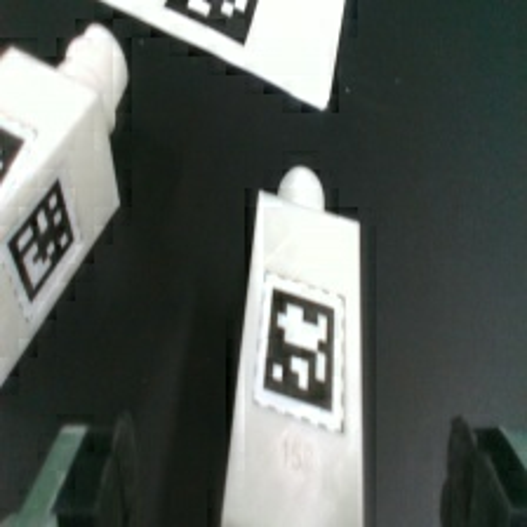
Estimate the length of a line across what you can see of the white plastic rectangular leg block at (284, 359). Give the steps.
Real span ≈ 3.6 cm
Edge pixels: (241, 359), (361, 359)
Span in pixels = 361 - 241 = 120 px
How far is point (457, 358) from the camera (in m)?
0.16
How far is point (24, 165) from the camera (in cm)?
11.9
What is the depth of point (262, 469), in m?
0.10
